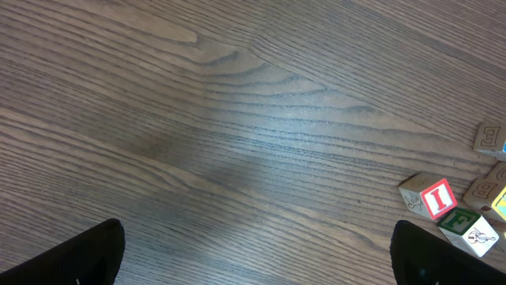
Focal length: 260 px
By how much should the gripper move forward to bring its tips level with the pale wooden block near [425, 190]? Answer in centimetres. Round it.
12 cm
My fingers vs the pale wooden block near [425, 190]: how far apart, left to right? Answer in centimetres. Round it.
16 cm to the right
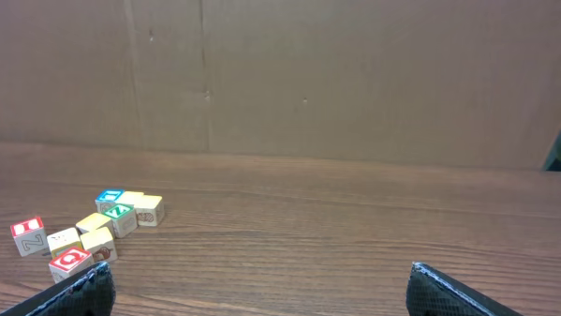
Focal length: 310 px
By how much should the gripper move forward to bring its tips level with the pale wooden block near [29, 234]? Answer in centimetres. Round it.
22 cm
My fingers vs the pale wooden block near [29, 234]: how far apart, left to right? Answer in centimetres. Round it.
27 cm to the left
